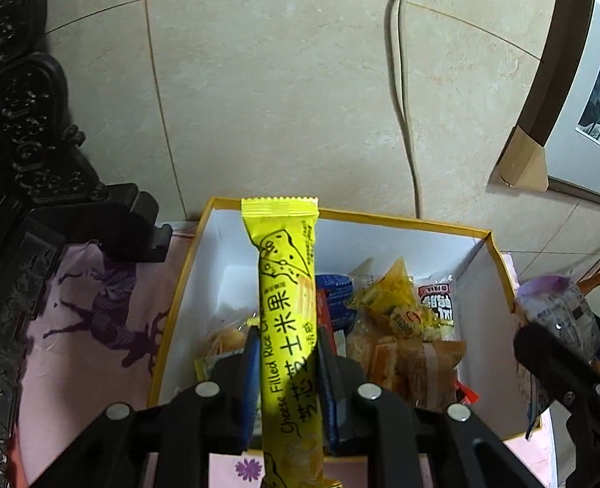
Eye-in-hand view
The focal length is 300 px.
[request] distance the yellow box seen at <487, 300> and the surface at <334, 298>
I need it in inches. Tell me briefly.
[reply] My estimate is 7.1 inches.
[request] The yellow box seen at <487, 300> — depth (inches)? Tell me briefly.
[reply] Around 11.2 inches.
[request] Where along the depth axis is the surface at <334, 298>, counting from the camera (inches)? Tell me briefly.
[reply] Approximately 12.5 inches.
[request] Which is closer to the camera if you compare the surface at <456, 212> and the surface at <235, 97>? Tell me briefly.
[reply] The nearer one is the surface at <235, 97>.
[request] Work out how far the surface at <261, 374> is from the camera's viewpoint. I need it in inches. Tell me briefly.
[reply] Estimated at 4.0 inches.
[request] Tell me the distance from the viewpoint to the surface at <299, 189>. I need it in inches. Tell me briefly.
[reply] 16.0 inches from the camera.
